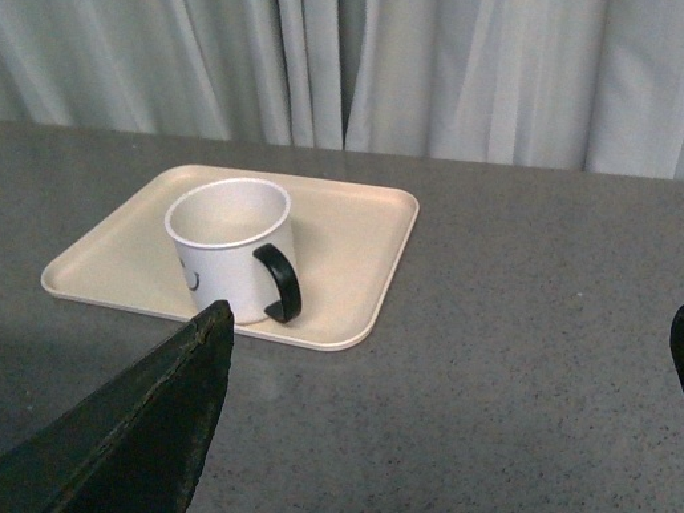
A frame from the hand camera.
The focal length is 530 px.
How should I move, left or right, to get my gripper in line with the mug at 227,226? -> left
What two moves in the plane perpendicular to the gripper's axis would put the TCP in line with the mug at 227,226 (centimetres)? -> 16.9 cm left / 18.2 cm down
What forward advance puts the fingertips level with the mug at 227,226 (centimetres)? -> 31.3 cm
